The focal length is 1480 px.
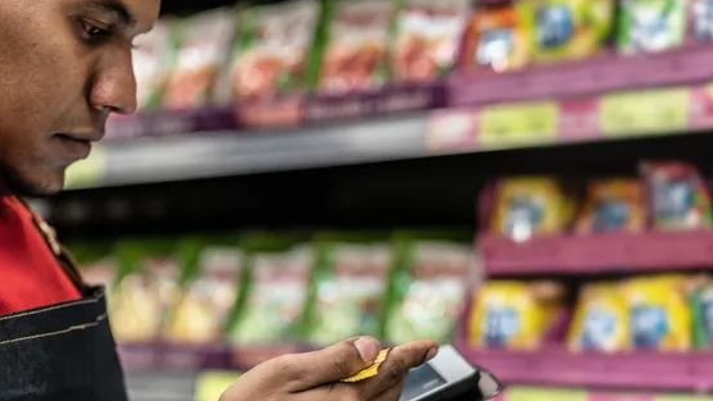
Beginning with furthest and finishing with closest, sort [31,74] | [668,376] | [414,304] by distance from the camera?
[414,304] > [668,376] > [31,74]

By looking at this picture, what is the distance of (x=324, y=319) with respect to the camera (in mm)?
2646

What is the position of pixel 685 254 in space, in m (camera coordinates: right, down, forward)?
(0.46, 0.08, 2.09)

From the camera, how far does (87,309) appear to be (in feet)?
4.23

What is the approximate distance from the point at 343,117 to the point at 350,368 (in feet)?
4.60

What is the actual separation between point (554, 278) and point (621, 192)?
0.17 m

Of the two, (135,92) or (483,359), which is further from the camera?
(483,359)

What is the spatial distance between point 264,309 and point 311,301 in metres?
0.11

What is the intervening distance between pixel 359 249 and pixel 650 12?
75 centimetres

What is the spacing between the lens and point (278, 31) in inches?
109

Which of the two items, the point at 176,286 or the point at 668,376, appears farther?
the point at 176,286

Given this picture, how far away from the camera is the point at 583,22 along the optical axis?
222cm

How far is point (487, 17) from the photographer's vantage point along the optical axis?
2.37 meters

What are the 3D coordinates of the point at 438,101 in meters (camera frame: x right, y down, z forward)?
(0.13, -0.16, 2.34)

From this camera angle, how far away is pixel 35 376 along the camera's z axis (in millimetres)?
1183

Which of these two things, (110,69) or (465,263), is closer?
(110,69)

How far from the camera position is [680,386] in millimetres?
2041

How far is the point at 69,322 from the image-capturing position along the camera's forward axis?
1.25m

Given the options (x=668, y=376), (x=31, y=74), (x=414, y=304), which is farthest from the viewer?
(x=414, y=304)

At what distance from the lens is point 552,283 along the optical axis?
2299 millimetres

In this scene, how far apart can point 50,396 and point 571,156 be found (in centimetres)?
157

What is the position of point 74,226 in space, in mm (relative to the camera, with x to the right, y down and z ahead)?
(-696, 63, 3640)

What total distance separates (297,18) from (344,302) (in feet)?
1.77
